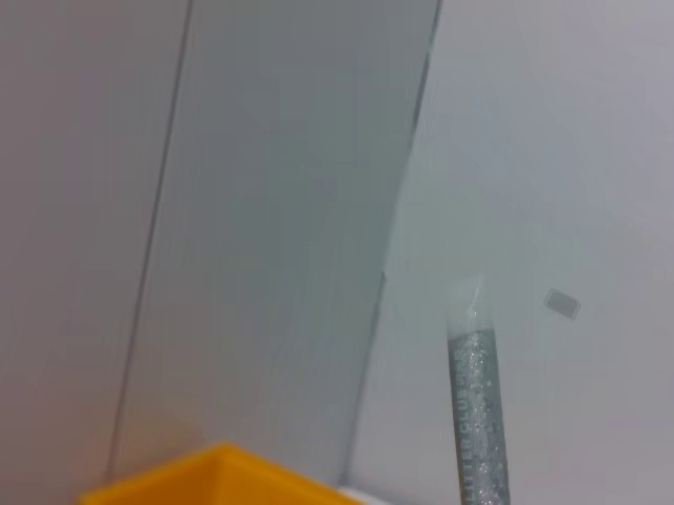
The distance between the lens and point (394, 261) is 29.6 in.
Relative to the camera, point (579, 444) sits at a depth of 26.7 in.
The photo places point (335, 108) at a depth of 22.6 in.
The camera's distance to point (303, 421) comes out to 25.9 in.
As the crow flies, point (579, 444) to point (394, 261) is 10.9 in.
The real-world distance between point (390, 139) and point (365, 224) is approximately 3.8 in.
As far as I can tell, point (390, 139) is 27.5 in from the camera.
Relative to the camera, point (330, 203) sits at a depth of 23.8 in.
